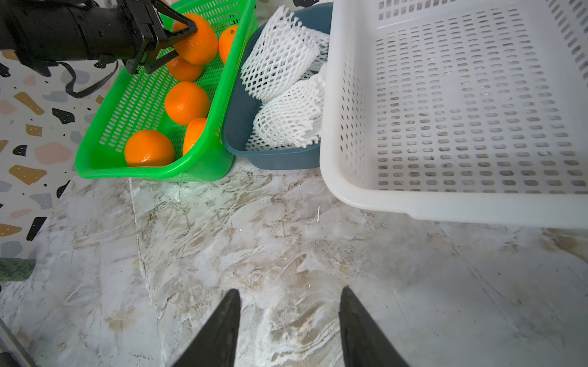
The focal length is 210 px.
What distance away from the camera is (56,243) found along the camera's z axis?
1.385 feet

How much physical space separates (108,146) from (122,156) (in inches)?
0.92

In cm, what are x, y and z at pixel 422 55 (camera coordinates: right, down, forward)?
(18.6, -16.6, 28.8)

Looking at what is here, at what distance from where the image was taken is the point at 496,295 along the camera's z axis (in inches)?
6.99

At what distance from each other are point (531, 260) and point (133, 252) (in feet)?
1.635

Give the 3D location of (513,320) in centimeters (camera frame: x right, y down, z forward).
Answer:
(18.4, 10.6, 16.9)

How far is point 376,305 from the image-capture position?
0.204 m

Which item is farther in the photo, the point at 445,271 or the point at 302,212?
the point at 302,212

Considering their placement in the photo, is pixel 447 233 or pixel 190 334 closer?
pixel 447 233

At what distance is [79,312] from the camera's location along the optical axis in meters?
0.331

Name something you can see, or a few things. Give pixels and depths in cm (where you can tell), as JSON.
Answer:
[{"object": "blue bin", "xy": [270, 159]}, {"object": "table", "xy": [286, 222], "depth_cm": 26.9}]

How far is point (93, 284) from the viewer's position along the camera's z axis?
0.344 metres

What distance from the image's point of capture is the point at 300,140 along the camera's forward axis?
0.230 m

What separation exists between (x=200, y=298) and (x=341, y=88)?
28.9 cm

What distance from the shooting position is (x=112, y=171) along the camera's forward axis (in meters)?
0.267

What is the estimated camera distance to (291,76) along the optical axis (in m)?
0.262

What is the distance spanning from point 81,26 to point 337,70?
0.988ft

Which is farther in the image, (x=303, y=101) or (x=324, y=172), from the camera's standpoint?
(x=303, y=101)
